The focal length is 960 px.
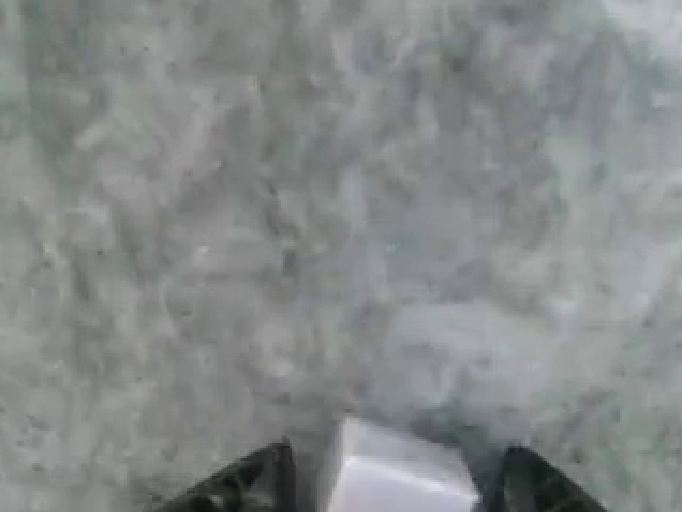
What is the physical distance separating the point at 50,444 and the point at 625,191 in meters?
0.084

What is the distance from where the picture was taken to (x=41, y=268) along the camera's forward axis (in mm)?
130

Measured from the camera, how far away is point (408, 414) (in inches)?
5.10

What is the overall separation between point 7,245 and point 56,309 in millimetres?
10

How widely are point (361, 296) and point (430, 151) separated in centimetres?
2.1

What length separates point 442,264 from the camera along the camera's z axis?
127 millimetres

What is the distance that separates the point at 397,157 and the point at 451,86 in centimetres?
1.1

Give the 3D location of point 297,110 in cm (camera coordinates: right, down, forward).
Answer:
(-0.6, -1.9, 12.5)

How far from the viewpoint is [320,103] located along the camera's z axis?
12.5cm

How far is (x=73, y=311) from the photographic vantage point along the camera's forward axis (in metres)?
0.130

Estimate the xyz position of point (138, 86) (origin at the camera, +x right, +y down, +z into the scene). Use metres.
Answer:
(-0.026, -0.021, 0.126)

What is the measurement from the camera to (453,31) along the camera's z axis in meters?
0.123

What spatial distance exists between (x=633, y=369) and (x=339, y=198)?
4.5 cm

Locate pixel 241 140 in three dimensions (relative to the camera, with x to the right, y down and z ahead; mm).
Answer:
(-13, -15, 126)

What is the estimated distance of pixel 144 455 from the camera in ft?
0.435

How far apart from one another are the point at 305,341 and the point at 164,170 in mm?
29

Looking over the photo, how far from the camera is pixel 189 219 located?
5.04 inches

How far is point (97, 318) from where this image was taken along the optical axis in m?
0.130
